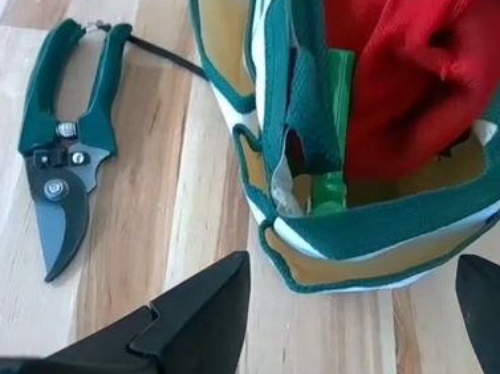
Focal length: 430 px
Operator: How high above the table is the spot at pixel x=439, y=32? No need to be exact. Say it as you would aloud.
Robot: one hundred forty-eight millimetres
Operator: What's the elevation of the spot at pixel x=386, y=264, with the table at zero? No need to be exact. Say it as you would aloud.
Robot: one hundred seven millimetres
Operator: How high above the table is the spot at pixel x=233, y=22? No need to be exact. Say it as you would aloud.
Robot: one hundred five millimetres
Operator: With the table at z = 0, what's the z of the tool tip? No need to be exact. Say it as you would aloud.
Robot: one hundred forty-five millimetres
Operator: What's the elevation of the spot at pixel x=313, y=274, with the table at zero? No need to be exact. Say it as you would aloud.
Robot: one hundred four millimetres
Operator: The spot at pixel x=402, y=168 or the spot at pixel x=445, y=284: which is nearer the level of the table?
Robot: the spot at pixel x=445, y=284
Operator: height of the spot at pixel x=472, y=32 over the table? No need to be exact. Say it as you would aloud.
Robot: one hundred fifty-three millimetres
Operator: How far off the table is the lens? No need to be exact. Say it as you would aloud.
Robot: two hundred fifty millimetres
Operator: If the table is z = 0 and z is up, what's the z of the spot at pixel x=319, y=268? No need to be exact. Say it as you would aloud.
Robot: one hundred seven millimetres
